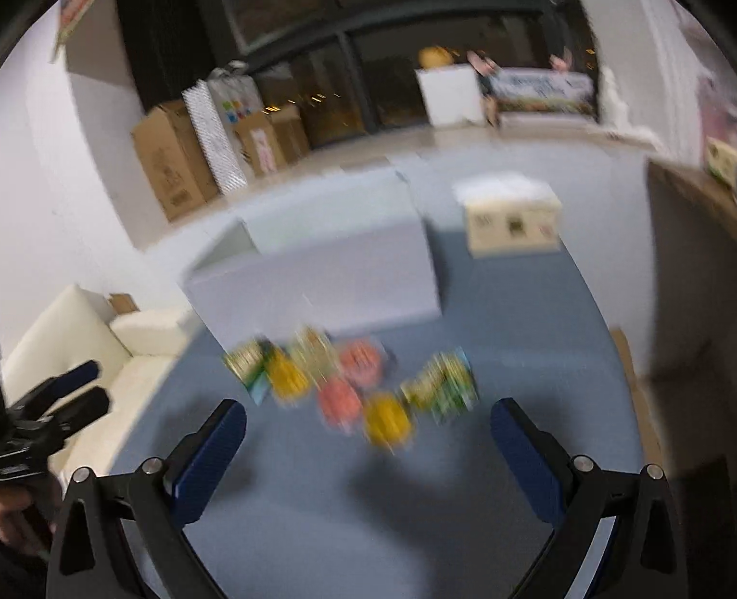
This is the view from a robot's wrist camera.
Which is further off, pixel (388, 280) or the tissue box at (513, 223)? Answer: Farther: the tissue box at (513, 223)
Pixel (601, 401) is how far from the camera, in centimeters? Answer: It's roughly 17 centimeters from the lens.
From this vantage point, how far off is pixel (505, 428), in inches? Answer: 3 inches or so.
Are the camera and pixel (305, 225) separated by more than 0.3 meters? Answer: yes
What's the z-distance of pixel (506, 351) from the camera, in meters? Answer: About 0.25 meters.
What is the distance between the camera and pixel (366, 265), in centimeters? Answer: Around 28 centimeters.
